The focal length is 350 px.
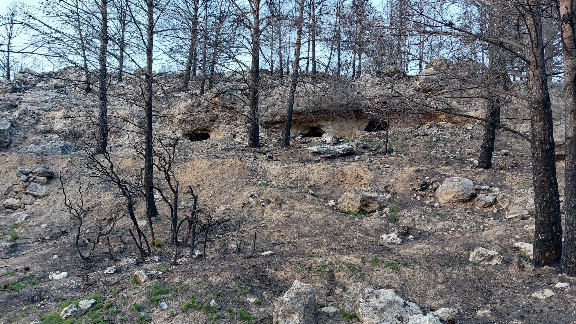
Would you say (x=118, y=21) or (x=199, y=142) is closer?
(x=118, y=21)

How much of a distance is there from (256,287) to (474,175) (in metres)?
6.62

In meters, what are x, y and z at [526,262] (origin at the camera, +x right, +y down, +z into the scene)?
(3.30, 1.39, 4.82)

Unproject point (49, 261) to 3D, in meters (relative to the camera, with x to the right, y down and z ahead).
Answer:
(-4.09, 1.70, 5.96)

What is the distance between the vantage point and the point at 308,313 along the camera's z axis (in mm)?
3736

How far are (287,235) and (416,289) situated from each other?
260 centimetres

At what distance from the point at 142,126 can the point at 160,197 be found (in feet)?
7.05

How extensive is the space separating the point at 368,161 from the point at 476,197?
3166mm

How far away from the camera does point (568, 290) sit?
4.05m

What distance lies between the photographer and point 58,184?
9.76 metres

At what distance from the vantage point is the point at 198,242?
6.31m

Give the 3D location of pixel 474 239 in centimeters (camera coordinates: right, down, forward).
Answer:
(315, 132, 587)

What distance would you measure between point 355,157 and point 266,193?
3.86m

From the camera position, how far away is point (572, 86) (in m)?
4.38

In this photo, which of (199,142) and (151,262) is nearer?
(151,262)

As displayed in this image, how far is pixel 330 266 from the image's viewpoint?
5.05 meters

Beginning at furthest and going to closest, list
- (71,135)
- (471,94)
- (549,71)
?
(71,135), (471,94), (549,71)

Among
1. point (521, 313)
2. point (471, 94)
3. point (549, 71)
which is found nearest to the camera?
point (521, 313)

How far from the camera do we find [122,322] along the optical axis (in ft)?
12.7

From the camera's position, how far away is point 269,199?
8141 mm

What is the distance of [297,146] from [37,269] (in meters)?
8.76

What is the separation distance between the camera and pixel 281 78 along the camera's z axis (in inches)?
424

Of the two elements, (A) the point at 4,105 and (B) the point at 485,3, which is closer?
(B) the point at 485,3
